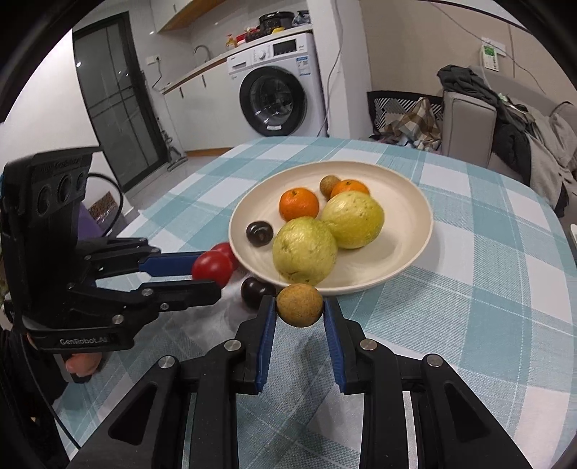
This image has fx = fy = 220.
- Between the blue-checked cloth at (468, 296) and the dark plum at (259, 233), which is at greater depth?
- the dark plum
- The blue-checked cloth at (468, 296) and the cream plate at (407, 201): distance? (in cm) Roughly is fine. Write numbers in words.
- eleven centimetres
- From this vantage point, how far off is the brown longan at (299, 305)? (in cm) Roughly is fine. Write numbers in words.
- eleven centimetres
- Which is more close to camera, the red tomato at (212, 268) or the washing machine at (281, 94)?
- the red tomato
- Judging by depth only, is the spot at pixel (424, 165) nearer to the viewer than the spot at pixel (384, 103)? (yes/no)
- yes
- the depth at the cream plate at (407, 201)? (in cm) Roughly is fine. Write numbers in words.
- twenty-one centimetres
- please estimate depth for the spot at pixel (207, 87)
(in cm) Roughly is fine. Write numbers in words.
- one hundred seventeen centimetres
